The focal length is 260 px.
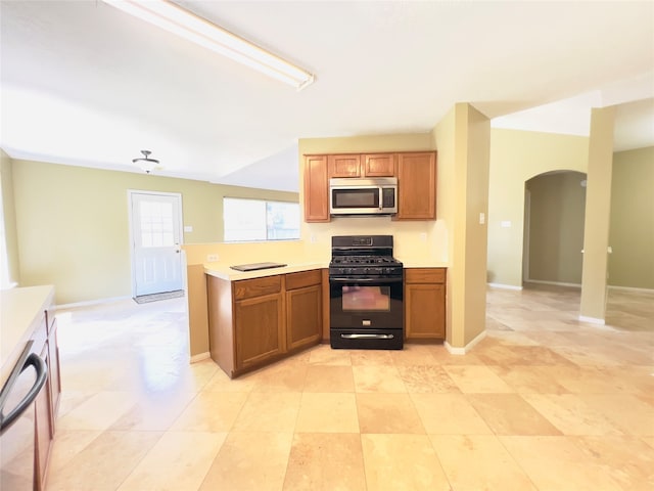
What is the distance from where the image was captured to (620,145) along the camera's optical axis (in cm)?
464

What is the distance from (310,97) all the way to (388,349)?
2547 mm

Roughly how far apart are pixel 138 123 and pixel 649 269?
835 centimetres

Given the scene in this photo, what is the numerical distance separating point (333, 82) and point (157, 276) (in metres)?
5.16

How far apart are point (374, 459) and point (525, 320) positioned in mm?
3153

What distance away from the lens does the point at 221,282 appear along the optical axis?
229cm

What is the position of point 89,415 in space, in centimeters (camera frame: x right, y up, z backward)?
(-163, -117, -177)

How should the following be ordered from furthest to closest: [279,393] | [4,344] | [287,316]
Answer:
[287,316] → [279,393] → [4,344]

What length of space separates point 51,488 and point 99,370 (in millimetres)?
1337

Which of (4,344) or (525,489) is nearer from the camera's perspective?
(4,344)

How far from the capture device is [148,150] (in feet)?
12.3

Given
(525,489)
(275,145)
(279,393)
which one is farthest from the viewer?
(275,145)

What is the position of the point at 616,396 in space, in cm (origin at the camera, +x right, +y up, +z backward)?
(211, -110, -187)

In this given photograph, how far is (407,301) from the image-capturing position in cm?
272

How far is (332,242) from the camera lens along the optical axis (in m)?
3.21

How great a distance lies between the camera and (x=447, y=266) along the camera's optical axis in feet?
8.72

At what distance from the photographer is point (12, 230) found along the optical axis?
380 centimetres

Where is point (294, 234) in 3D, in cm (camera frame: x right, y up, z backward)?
(-108, 36, -864)

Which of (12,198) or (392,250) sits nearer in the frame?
(392,250)

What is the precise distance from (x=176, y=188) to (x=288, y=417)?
5.38 meters

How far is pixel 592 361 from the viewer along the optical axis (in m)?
2.36

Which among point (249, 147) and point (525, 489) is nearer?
point (525, 489)

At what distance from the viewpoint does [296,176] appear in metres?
5.86
